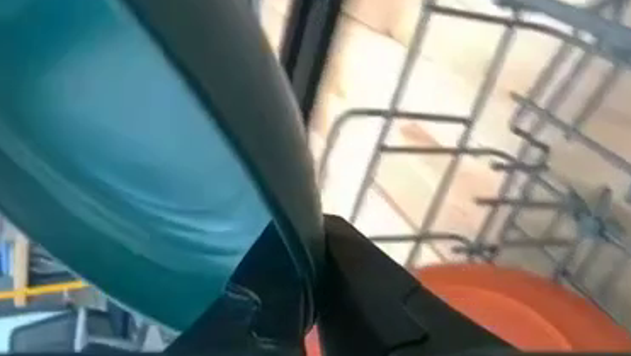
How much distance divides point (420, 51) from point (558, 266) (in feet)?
0.633

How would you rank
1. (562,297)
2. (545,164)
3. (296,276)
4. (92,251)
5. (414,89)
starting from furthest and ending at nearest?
(414,89) > (545,164) > (562,297) > (92,251) > (296,276)

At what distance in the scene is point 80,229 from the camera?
0.527ft

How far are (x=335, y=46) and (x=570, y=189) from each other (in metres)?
0.283

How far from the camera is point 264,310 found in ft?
0.224

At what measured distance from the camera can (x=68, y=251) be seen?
15.9 centimetres

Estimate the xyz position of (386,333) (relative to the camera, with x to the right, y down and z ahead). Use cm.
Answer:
(0.8, 1.8, 6.6)

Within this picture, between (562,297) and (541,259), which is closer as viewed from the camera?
(562,297)

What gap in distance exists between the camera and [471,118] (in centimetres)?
39.9

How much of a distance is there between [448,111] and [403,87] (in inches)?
2.11

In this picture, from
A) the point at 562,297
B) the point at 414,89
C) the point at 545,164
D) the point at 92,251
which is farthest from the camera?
the point at 414,89

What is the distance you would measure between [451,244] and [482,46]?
0.473ft

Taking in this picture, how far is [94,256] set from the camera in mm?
159

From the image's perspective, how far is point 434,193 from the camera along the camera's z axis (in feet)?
1.439

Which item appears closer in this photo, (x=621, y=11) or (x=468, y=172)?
(x=621, y=11)

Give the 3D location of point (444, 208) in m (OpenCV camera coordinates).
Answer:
(0.096, 0.023, 0.430)

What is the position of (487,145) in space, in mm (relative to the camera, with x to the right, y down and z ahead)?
(117, -23, 392)

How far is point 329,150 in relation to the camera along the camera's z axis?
1.814ft

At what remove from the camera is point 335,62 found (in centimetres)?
54.9

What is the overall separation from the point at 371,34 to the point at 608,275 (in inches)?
10.91

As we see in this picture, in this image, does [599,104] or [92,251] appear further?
[599,104]

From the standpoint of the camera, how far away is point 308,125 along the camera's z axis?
598mm

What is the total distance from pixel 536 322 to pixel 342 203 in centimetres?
28.9
